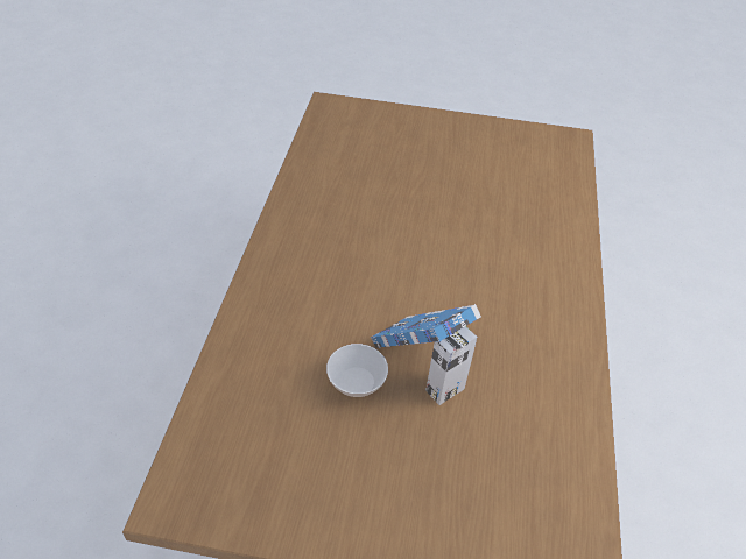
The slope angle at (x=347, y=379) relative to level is 1 deg.
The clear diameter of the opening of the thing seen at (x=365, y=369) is 3.6 inches.
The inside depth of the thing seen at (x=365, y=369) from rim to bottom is 1.4 inches.
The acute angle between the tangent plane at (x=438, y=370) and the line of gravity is 0 deg.
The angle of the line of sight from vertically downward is 43 deg.
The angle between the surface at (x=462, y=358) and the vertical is 0 deg.
